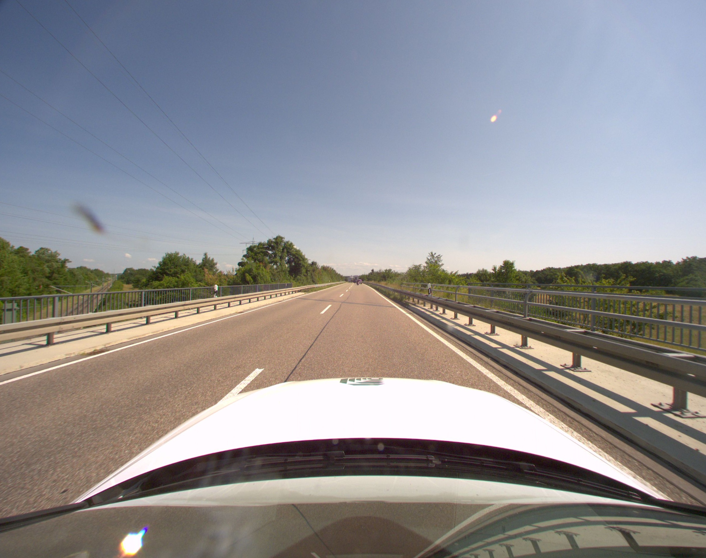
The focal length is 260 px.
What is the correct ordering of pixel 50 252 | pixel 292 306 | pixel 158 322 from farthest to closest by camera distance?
pixel 50 252, pixel 292 306, pixel 158 322

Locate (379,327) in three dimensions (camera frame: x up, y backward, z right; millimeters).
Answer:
(-1572, -8449, 676)

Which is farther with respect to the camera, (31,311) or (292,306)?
(292,306)

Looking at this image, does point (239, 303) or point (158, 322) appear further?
point (239, 303)

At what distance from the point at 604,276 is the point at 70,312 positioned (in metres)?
19.9

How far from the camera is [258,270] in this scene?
94.9ft

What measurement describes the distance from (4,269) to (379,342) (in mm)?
82943

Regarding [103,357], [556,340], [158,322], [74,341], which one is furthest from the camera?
[158,322]

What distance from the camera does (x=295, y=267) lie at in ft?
148

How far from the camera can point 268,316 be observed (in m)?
11.3

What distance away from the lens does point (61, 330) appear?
230 inches

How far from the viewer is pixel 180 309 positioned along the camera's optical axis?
9673 mm

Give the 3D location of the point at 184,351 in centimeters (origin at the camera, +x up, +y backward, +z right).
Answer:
(-159, -572, -375)

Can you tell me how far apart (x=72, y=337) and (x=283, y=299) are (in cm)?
1422

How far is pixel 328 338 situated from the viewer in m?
6.83

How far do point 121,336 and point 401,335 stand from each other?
7474 mm

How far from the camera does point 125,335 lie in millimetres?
7188

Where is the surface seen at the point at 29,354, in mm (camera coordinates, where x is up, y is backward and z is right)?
(-1509, -5218, -6487)

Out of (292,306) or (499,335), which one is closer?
(499,335)

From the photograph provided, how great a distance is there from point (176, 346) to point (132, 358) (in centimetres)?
100

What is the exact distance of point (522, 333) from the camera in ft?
16.5

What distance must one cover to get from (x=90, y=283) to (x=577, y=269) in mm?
66739

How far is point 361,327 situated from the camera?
8415 millimetres
